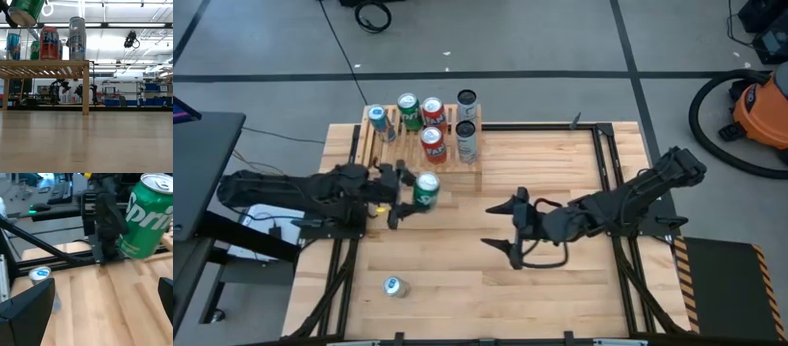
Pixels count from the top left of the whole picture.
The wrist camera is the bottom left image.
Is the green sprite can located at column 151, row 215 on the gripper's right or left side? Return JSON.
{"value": "right"}

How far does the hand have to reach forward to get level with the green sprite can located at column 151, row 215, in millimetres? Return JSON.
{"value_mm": 127}

